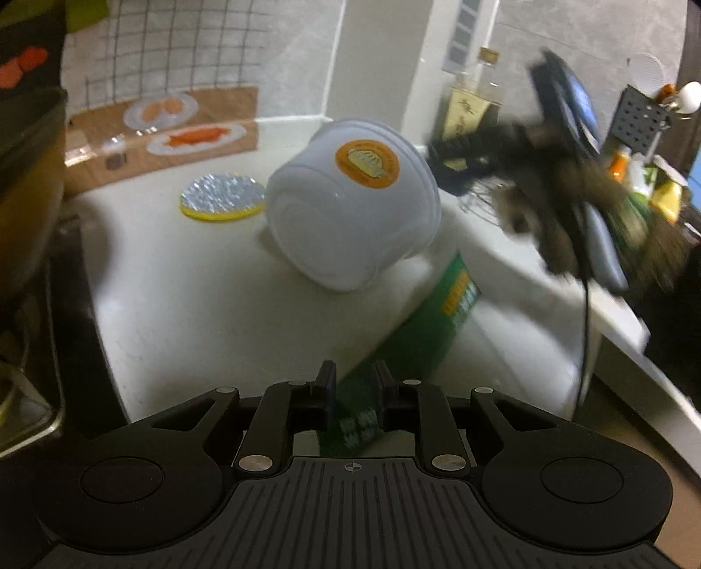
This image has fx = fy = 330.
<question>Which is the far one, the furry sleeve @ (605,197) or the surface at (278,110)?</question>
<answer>That would be the surface at (278,110).</answer>
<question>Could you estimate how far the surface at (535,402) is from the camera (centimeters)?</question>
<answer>It's roughly 23.5 centimeters from the lens.</answer>
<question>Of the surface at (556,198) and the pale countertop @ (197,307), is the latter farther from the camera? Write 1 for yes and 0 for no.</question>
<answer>1</answer>
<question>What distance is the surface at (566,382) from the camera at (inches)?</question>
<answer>The surface at (566,382) sits about 10.1 inches away.</answer>
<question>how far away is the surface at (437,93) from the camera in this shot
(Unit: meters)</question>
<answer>Somewhere near 0.469 meters.</answer>
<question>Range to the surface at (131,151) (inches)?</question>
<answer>I'd say 14.3 inches.</answer>
